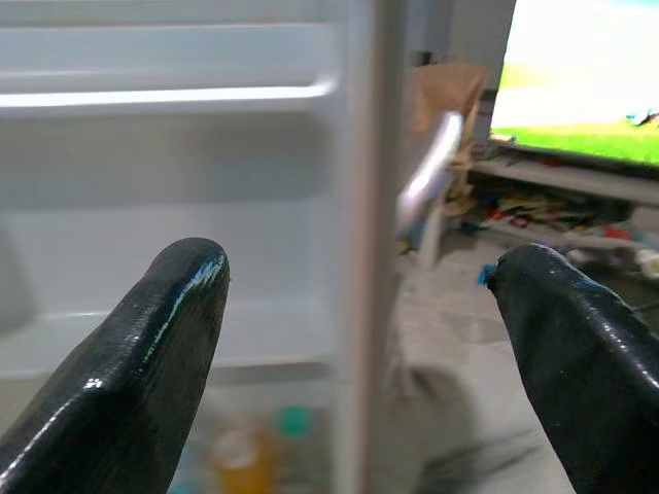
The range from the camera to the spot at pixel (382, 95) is 23 cm.
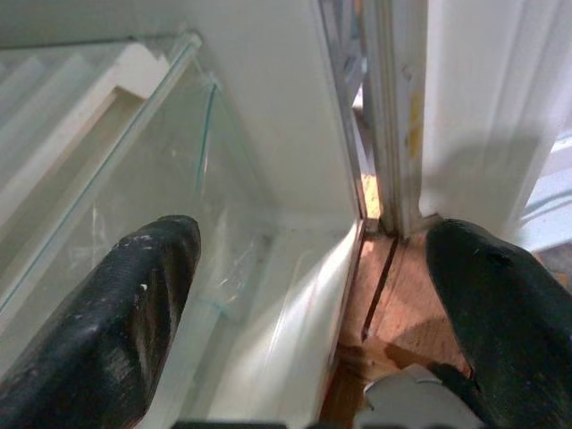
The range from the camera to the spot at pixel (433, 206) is 32 cm.
